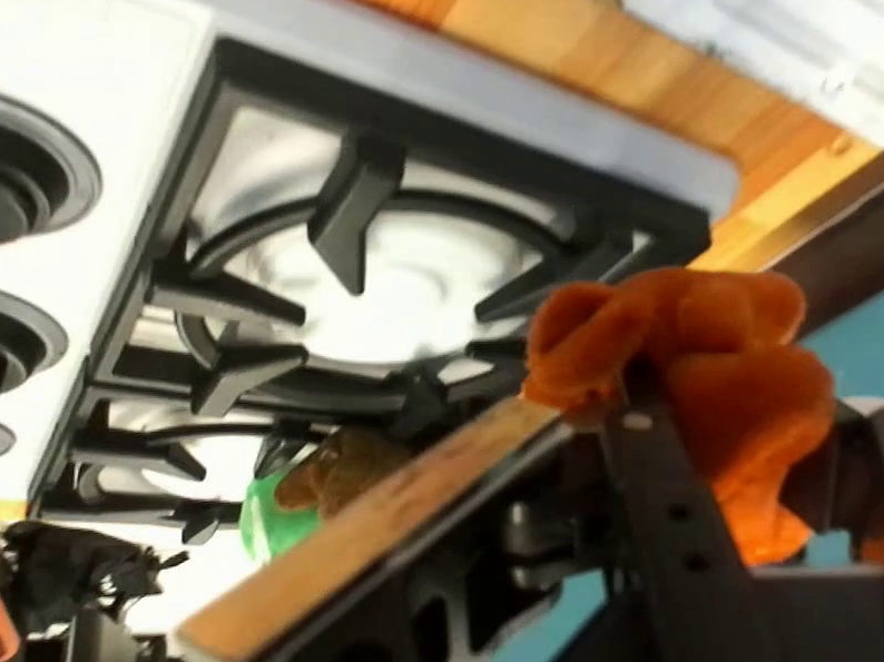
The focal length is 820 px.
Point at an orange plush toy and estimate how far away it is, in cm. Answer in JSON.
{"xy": [743, 387], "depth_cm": 13.4}
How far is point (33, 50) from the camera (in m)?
0.16
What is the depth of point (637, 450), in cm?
11.1
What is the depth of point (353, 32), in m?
0.17
